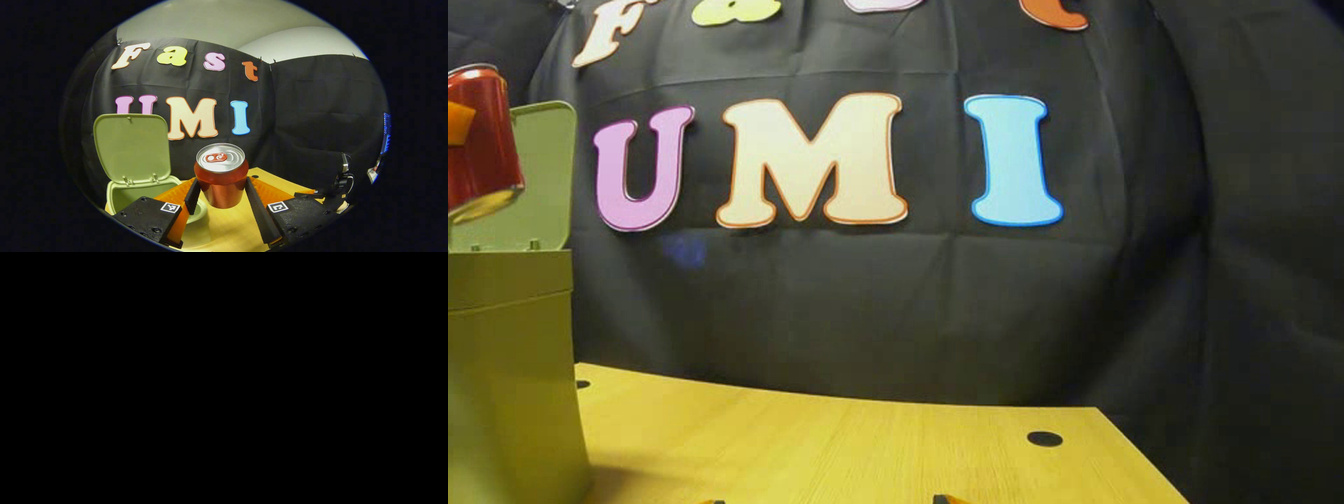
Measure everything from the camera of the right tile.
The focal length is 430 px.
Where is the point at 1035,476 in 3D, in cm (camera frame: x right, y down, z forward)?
(18.2, 28.6, 43.1)

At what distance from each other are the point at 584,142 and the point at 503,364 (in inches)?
33.95

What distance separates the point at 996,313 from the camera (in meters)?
0.715

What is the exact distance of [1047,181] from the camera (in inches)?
28.55

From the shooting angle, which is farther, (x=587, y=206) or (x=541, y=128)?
(x=587, y=206)

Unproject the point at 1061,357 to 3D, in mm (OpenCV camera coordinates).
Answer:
(299, 192, 702)

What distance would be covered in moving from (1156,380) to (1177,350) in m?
0.077

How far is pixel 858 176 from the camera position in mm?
749

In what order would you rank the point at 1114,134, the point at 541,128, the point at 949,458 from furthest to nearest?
the point at 1114,134
the point at 949,458
the point at 541,128

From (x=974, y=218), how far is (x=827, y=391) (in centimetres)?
43.2

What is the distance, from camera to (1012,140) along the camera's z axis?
73.6cm

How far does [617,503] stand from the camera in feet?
0.908

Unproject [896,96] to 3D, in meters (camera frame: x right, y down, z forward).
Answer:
(0.014, -0.333, 0.758)

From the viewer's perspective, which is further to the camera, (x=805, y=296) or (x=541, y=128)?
(x=805, y=296)

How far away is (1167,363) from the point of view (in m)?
0.687

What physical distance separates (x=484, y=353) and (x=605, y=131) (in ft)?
2.758

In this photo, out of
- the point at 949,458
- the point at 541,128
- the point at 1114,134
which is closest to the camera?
the point at 541,128

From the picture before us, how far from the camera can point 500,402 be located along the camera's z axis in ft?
0.609

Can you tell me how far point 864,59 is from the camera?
770mm

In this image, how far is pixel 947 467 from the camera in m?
0.448

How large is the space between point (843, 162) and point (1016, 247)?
337 millimetres

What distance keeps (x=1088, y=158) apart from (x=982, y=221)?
253 mm

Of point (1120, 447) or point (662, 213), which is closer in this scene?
point (1120, 447)
